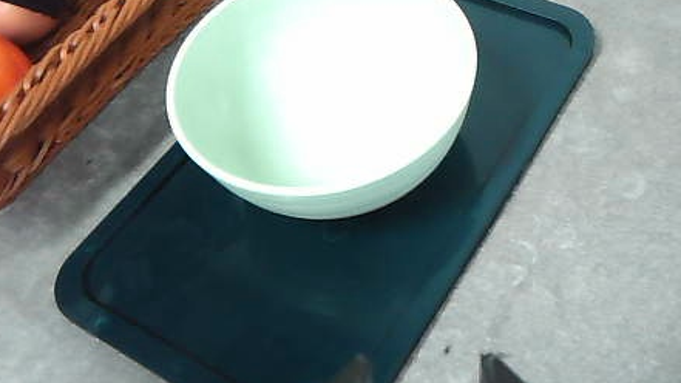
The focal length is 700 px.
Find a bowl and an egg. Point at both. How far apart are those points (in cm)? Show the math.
Bowl: at (320, 82), depth ~ 35.3 cm
Egg: at (6, 16), depth ~ 37.8 cm
Difference in the image plane ~ 17.7 cm
Depth difference = 37.8 - 35.3 = 2.5 cm
Distance = sqrt(difference in the image plane**2 + depth difference**2) = sqrt(17.7**2 + 2.5**2) = 17.9 cm
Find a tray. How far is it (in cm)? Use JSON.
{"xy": [303, 292], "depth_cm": 30.8}
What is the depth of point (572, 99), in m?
0.356
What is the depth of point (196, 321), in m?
0.305
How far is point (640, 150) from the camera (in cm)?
33.6
